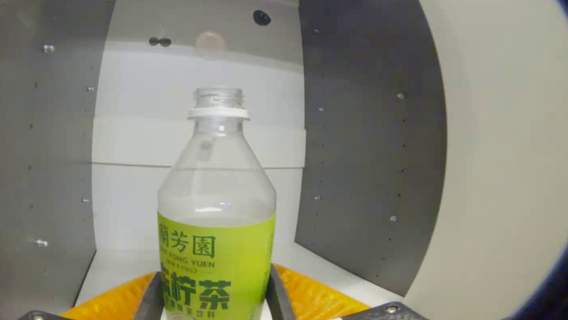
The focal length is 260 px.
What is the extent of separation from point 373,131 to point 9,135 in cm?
38.0

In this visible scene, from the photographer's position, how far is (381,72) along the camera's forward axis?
31.8 centimetres

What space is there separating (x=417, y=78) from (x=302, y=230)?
355 mm

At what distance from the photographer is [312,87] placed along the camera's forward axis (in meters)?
0.46

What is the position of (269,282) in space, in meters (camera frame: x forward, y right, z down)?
(0.122, -0.003, 0.073)

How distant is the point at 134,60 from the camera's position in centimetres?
31.8

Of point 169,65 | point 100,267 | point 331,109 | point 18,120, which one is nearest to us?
point 18,120

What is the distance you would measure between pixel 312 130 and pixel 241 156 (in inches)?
14.55

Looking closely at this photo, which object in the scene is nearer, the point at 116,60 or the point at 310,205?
the point at 116,60

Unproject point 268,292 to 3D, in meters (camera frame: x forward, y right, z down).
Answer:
(0.121, -0.003, 0.080)

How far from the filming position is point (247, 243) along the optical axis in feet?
0.32

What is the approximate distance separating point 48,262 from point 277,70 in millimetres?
472

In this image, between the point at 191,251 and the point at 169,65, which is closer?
the point at 191,251

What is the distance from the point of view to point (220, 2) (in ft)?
1.28

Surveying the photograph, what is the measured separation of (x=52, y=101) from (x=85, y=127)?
0.426 ft

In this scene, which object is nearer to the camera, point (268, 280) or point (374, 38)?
point (268, 280)

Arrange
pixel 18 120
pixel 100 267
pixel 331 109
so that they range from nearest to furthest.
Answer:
pixel 18 120 → pixel 100 267 → pixel 331 109

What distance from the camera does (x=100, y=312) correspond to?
68mm

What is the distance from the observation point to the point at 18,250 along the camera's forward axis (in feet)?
0.27

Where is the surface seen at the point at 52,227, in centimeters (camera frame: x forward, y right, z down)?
(14.8, -19.0, 7.6)

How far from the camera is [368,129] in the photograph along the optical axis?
349 mm

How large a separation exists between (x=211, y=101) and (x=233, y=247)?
7.1 cm

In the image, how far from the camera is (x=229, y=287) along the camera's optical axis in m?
0.10
